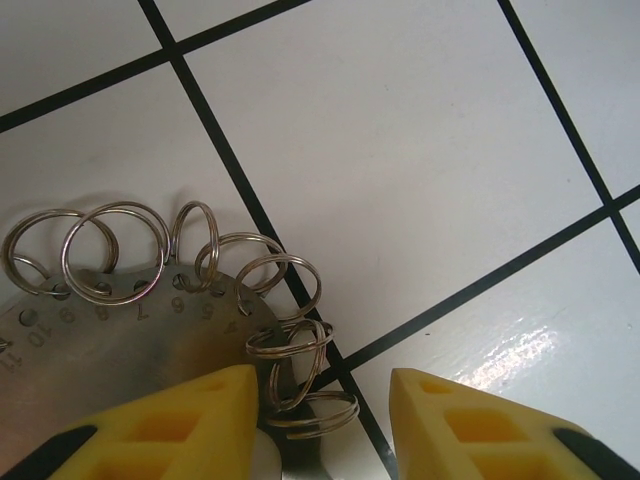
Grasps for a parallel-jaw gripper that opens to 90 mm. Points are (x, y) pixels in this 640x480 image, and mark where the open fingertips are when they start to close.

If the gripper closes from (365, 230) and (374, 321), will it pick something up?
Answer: No

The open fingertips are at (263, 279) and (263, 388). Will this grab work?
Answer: No

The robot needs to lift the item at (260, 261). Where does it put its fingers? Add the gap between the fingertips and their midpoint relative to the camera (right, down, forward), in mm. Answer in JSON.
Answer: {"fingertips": [[277, 230], [278, 324]], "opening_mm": 25, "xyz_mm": [-11, 9, 107]}

